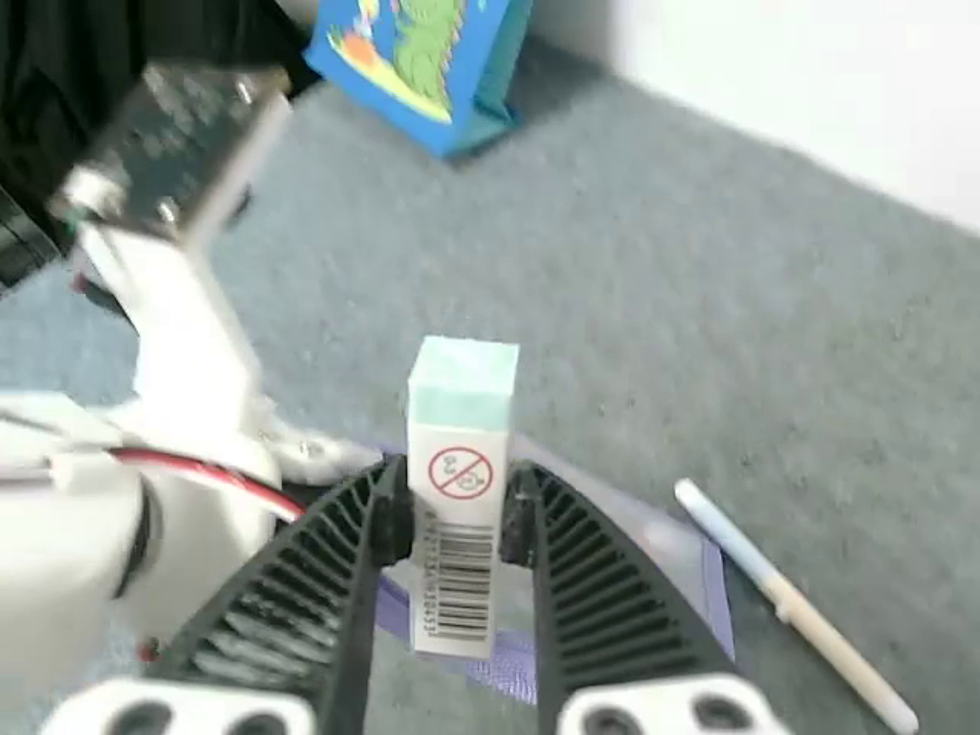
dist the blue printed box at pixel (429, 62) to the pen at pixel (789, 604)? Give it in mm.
459 mm
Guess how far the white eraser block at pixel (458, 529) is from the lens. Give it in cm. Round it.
Approximately 13 cm.
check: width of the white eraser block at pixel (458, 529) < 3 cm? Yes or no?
yes
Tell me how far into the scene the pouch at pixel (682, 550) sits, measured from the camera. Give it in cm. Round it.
Close to 35 cm.
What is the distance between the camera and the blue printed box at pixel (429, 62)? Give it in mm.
Roughly 547 mm.
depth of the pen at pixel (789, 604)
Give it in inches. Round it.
Looks like 13 in.
